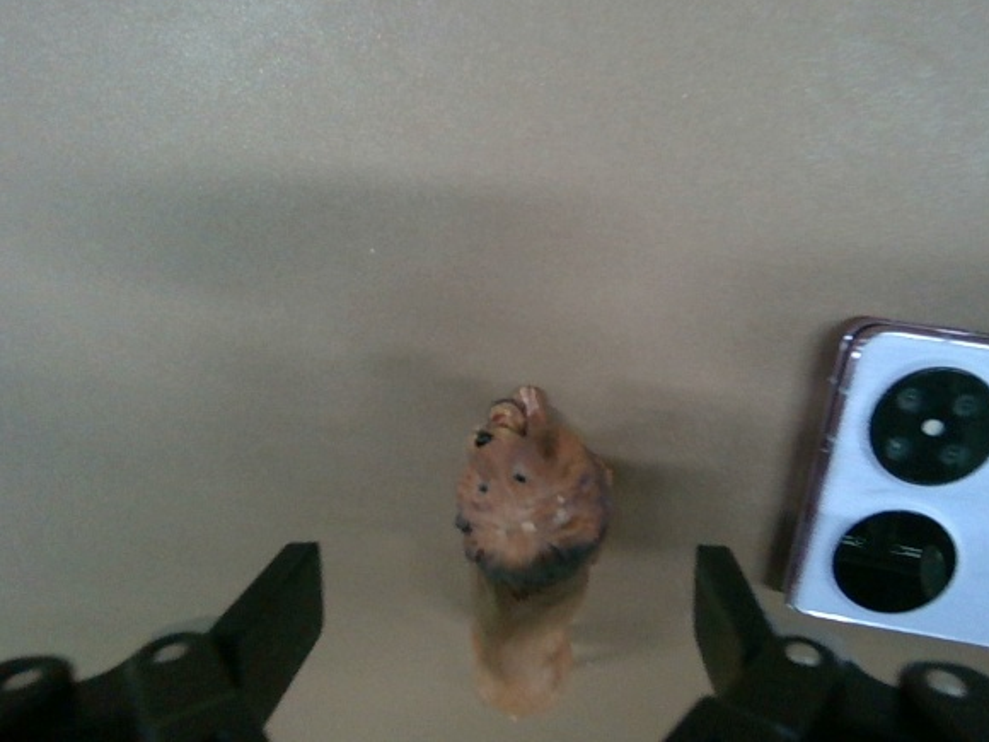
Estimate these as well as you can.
Prompt: How much should the hand move in the plane at right angles to the fingers to point right at the phone at pixel x=945, y=527? (in millimetres) Roughly is fine. Don't use digits.
Response: One hundred twelve millimetres to the right, then thirteen millimetres up

Prompt: How far ahead of the fingertips is the phone at pixel x=945, y=527, measured along the gripper's pointing direction? (in millimetres) Roughly is fine. Don't use digits.
Response: Seven millimetres

